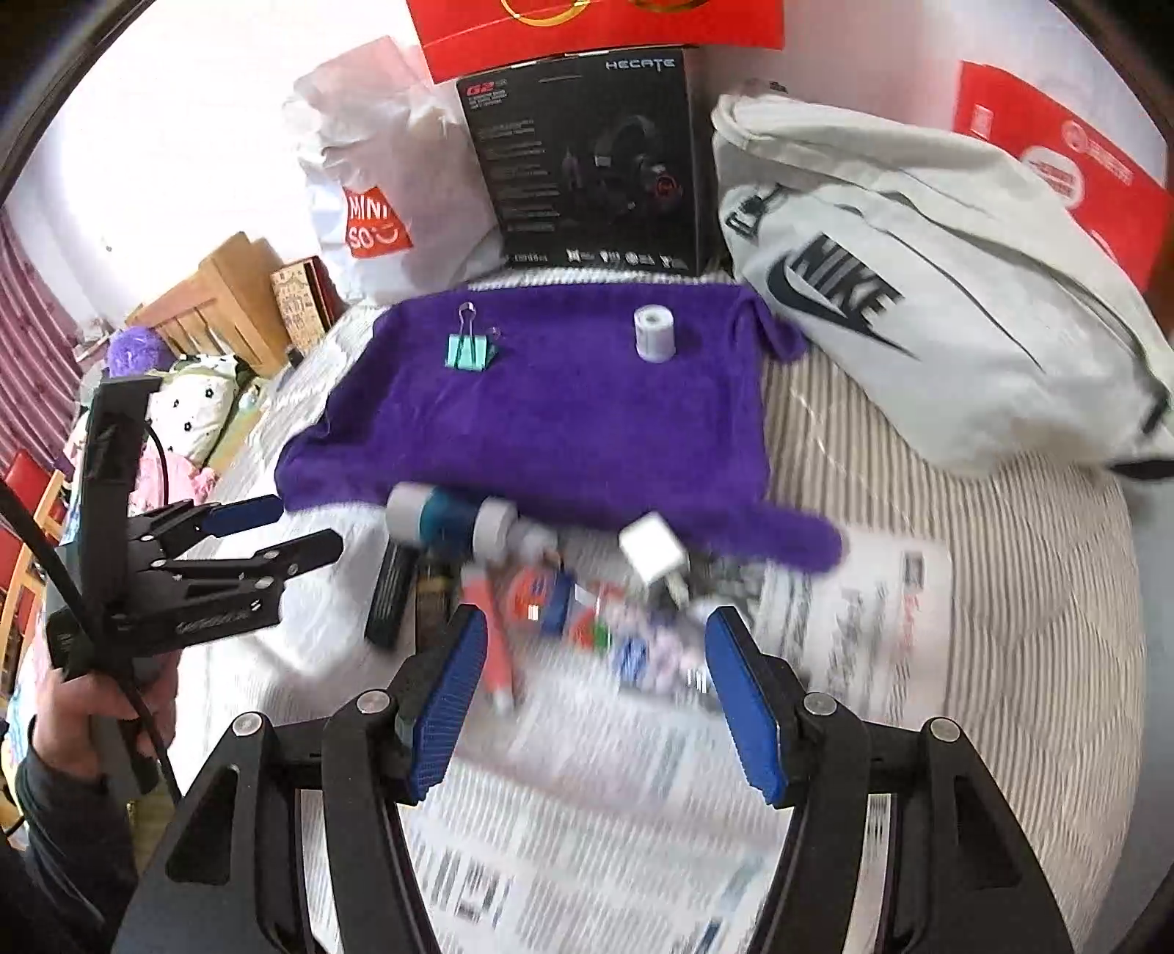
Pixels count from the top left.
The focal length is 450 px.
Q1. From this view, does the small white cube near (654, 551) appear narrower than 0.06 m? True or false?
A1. true

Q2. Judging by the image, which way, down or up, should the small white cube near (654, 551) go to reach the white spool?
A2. up

